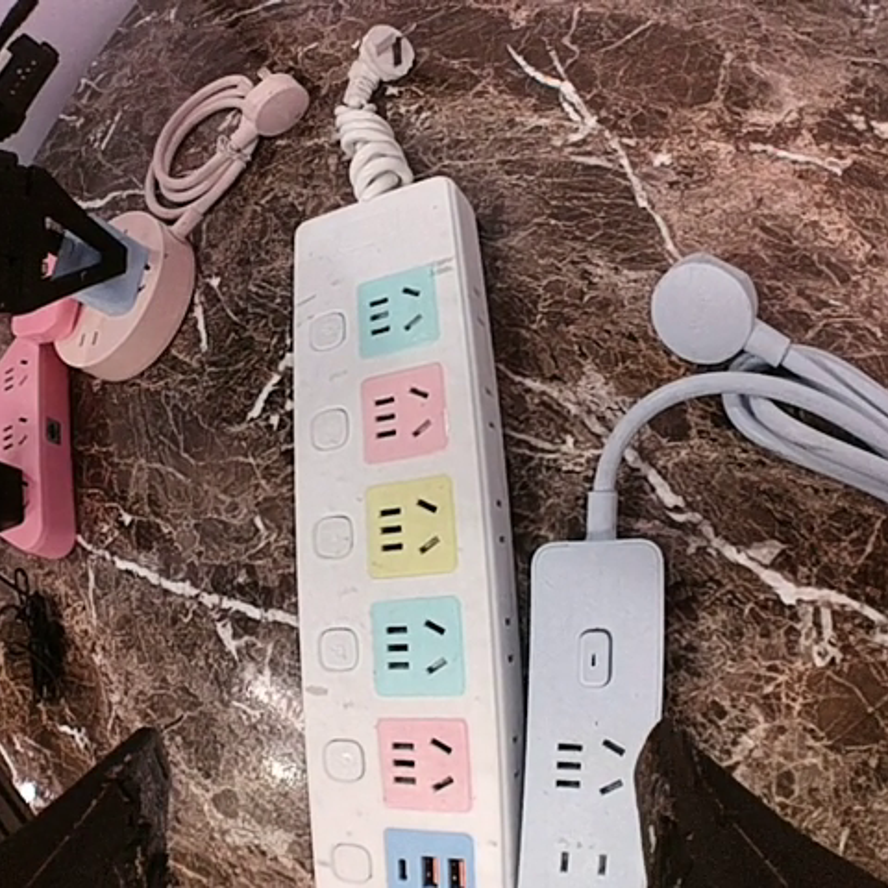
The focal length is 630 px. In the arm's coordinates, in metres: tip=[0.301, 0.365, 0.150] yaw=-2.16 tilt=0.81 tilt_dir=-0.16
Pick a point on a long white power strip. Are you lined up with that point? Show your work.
Long white power strip: pixel (407, 600)
Going straight down, the gripper lands at: (542, 689)
Offset right in the image ~ -0.046 m
Offset up in the image ~ 0.031 m
Image right, in the arm's axes = (cos(yaw), sin(yaw)) = (cos(-2.16), sin(-2.16)) = (-0.556, -0.831)
Image up, in the arm's axes = (-sin(yaw), cos(yaw)) = (0.831, -0.556)
Move = offset right * image right + offset up * image up = -0.046 * (-0.556, -0.831) + 0.031 * (0.831, -0.556) = (0.051, 0.021) m
Goal = tip + move = (0.301, 0.365) + (0.051, 0.021) = (0.352, 0.386) m
Distance to move = sqrt(0.051**2 + 0.021**2) = 0.055 m
Lined up (within 0.02 m)? 0.055 >= 0.02, so no
